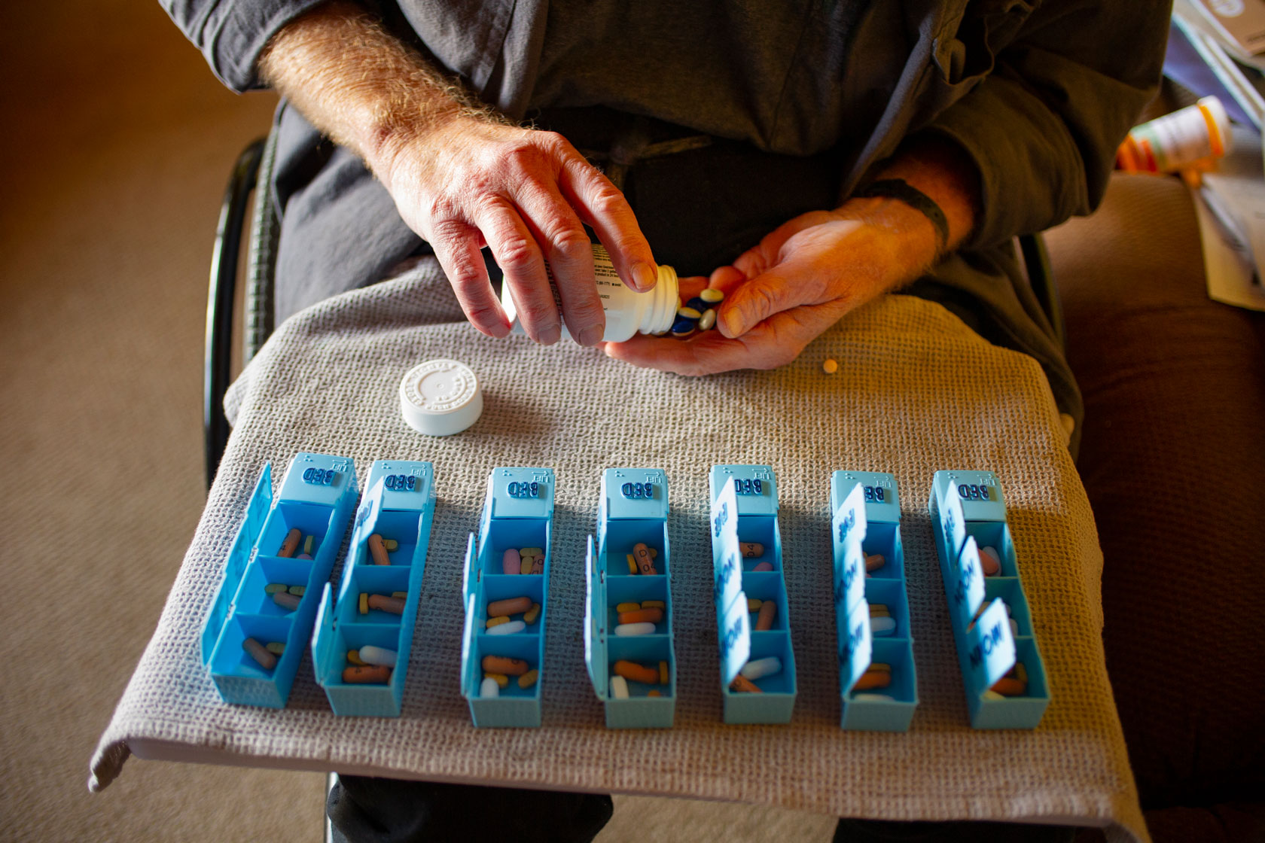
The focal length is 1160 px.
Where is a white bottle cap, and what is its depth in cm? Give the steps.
Location: (440, 397)
Opposite edges: (400, 398), (482, 397)
Apparent size = √((482 - 400)² + (398 - 397)²) = 82 px
Actual size ≈ 3.7 cm
Depth = focal length × actual size / apparent size = 1160 × 3.7 / 82 = 52.3 cm
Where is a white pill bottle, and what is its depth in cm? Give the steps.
Location: (617, 301)
Opposite edges: (501, 297), (679, 302)
Apparent size = √((679 - 501)² + (302 - 297)²) = 178 px
Actual size ≈ 7.9 cm
Depth = focal length × actual size / apparent size = 1160 × 7.9 / 178 = 51.5 cm
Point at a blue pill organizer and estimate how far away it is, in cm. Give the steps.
Location: (625, 585)
Opposite edges: (628, 469), (632, 727)
Apparent size = √((632 - 628)² + (727 - 469)²) = 258 px
Actual size ≈ 10.3 cm
Depth = focal length × actual size / apparent size = 1160 × 10.3 / 258 = 46.3 cm
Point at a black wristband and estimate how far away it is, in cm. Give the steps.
Location: (912, 201)
Opposite edges: (870, 182), (948, 228)
Apparent size = √((948 - 870)² + (228 - 182)²) = 91 px
Actual size ≈ 4.6 cm
Depth = focal length × actual size / apparent size = 1160 × 4.6 / 91 = 58.6 cm
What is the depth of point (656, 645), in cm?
45.3
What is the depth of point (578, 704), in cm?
44.8
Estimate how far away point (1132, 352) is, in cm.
70.1
